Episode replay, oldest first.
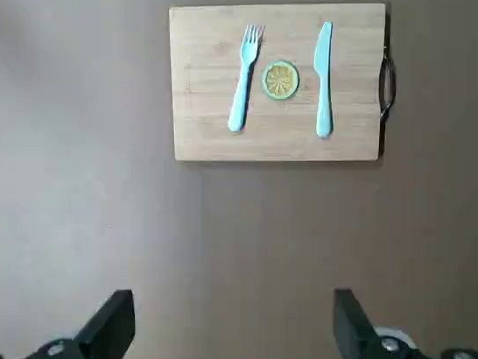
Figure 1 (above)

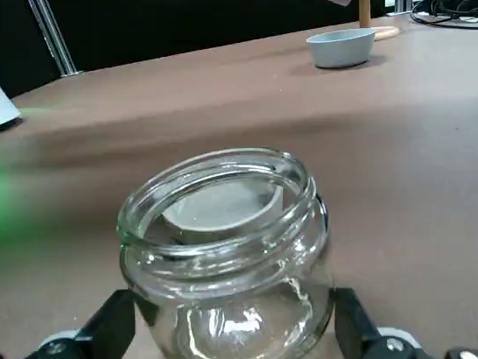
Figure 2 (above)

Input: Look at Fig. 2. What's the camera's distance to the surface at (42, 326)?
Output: 18.3 cm
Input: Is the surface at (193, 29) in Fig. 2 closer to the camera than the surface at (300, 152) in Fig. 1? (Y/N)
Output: N
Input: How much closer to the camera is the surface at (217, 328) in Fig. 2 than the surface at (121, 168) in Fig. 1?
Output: 47.3 cm
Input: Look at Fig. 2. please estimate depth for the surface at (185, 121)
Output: 46.0 cm
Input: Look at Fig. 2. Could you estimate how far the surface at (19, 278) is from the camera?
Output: 22.4 cm
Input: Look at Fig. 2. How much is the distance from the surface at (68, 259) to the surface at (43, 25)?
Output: 122.5 cm
